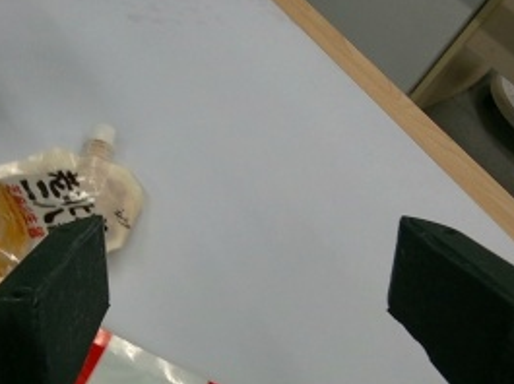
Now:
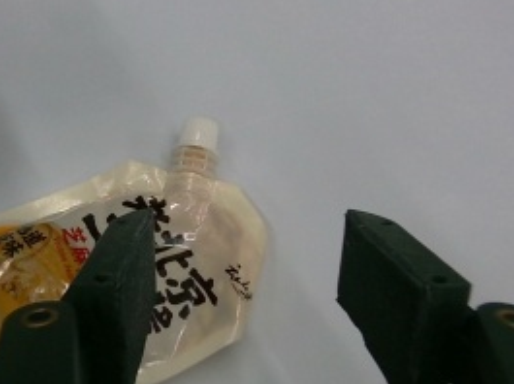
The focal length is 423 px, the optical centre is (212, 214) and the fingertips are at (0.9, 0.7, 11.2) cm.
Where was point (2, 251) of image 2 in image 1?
out of view
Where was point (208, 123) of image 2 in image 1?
[109, 128]
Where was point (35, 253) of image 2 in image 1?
out of view
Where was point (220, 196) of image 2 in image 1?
[114, 173]
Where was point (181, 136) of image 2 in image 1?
[90, 134]
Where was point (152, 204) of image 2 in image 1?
[68, 175]
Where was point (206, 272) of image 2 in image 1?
[102, 214]
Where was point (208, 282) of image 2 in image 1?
[103, 220]
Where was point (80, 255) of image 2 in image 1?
[18, 199]
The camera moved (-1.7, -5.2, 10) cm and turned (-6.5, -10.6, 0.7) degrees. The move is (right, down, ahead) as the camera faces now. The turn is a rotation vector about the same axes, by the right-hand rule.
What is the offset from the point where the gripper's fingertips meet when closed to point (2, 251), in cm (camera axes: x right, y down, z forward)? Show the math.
Match in image 1: out of view, so can't triangulate
Estimated depth ≈ 15.7 cm
Right of the camera = (x − centre x) × depth / focal length = (2 − 212) × 15.7 / 423 = -7.8 cm
Down from the camera = (y − centre y) × depth / focal length = (251 − 214) × 15.7 / 423 = 1.4 cm
From the fingertips = (right, down, depth) − fingertips = (-7.8, 1.4, 15.7) − (0.9, 0.7, 11.2) = (-8.7, 0.7, 4.5) cm
Would closing now pinch that exact spot? no
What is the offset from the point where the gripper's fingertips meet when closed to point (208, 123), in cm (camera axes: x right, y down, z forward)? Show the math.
Match in image 1: (109, 128)
Lens distortion: small
Corrected for the turn = (109, 128) rotated by (6.5, 10.6, -0.7) degrees = (186, 80)
Shift in y = 80 − 123 = -43 px
Pixels from centre = 80 − 214 = -134 px
Depth = (focal length × move down − pixels from centre × move ahead) / shift = (423 × (-5.2) − (-134) × 10) / (-43) = (-2199.6 − (-1340)) / (-43) = -859.6 / (-43) = 20.0 cm
Right of the camera = (x − centre x) × depth / focal length = (208 − 212) × 20.0 / 423 = -0.2 cm
Down from the camera = (y − centre y) × depth / focal length = (123 − 214) × 20.0 / 423 = -4.3 cm
From the fingertips = (right, down, depth) − fingertips = (-0.2, -4.3, 20.0) − (0.9, 0.7, 11.2) = (-1.1, -5.0, 8.8) cm
Would closing now pinch that exact spot? no
